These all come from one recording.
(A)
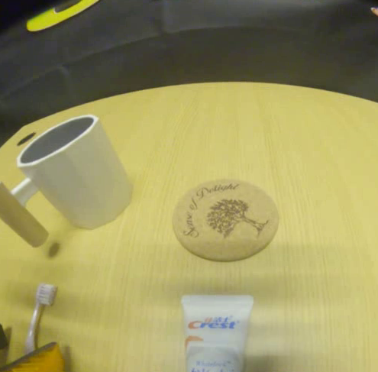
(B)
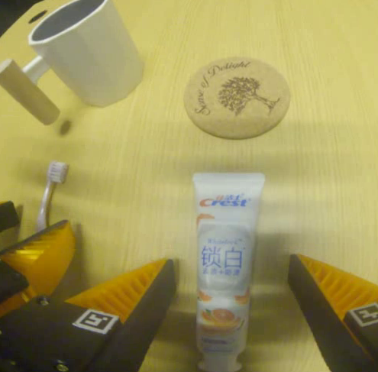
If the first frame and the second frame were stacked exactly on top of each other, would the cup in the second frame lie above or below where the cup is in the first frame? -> above
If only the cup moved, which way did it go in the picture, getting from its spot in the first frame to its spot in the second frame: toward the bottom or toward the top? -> toward the top
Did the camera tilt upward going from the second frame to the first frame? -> yes
